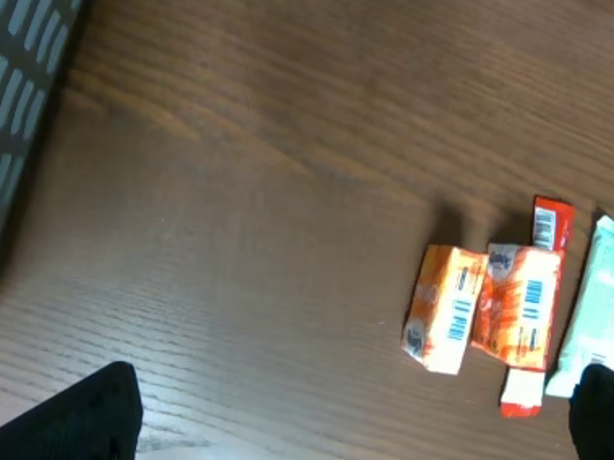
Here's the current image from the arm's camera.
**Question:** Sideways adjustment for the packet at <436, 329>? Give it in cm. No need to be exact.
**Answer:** 5 cm right

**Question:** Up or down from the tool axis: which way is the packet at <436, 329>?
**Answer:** down

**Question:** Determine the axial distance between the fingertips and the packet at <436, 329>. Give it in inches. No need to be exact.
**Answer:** 7 in

